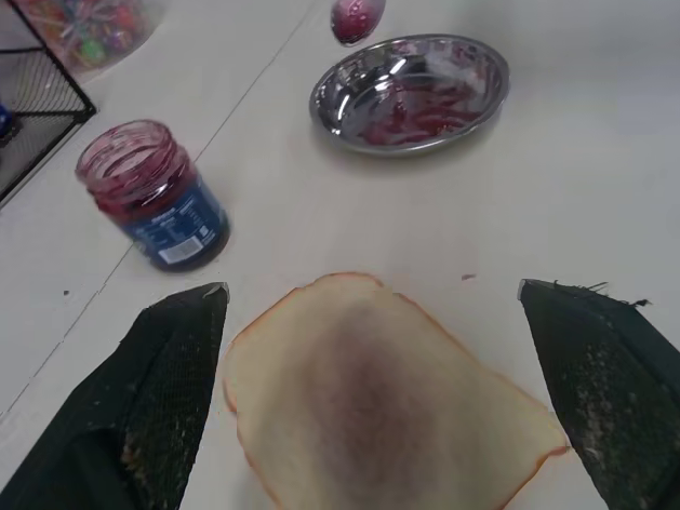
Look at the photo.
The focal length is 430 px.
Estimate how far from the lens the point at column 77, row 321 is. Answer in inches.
10.2in

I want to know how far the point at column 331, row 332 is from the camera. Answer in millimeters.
203mm

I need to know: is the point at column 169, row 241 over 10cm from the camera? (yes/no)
yes

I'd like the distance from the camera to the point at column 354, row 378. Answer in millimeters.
187mm

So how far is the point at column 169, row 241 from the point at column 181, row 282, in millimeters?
34mm

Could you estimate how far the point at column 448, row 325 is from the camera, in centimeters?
20.7cm

